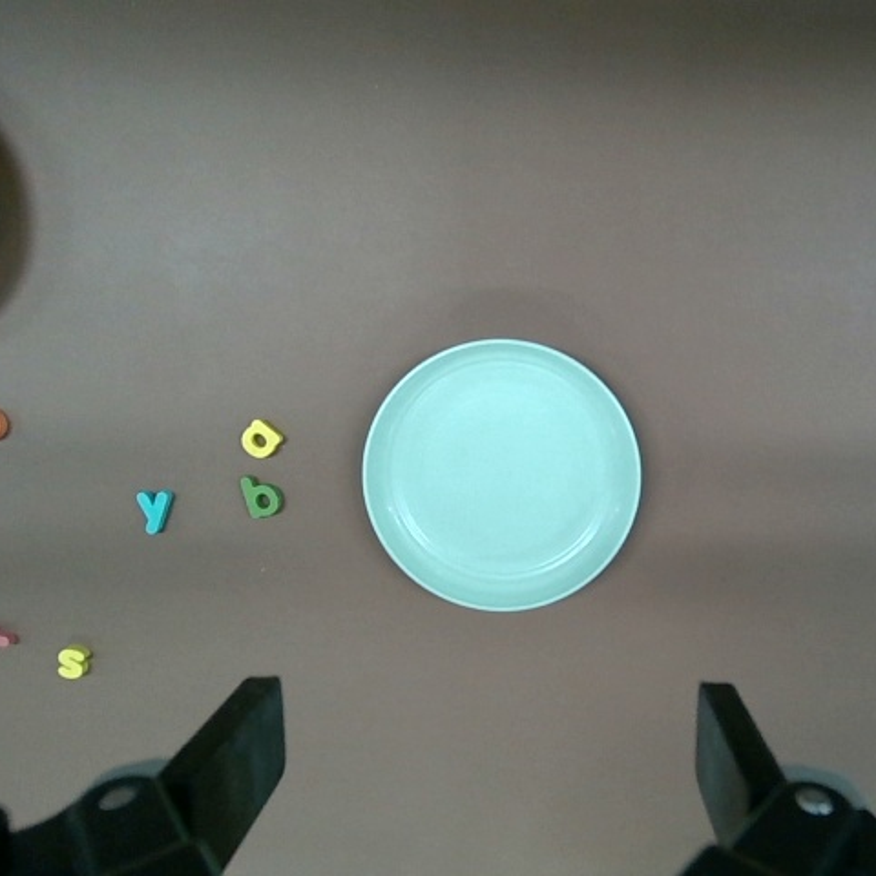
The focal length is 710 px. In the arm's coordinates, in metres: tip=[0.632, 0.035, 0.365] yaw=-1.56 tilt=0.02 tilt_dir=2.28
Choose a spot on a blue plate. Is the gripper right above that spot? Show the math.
Blue plate: at (499, 451)
Where the gripper would land: (530, 459)
Gap right in the picture ≈ -0.023 m
Gap up in the picture ≈ 0.006 m
Picture right, in the arm's axes = (cos(yaw), sin(yaw)) = (cos(-1.56), sin(-1.56)) = (0.011, -1.000)
Picture up, in the arm's axes = (-sin(yaw), cos(yaw)) = (1.000, 0.011)
Move = gap right × picture right + gap up × picture up = -0.023 × (0.011, -1.000) + 0.006 × (1.000, 0.011) = (0.006, 0.023) m
Goal = tip + move = (0.632, 0.035) + (0.006, 0.023) = (0.638, 0.058) m
Distance to move = √(0.006² + 0.023²) = 0.024 m
Lined up (within 0.02 m)? 0.024 ≥ 0.02, so no
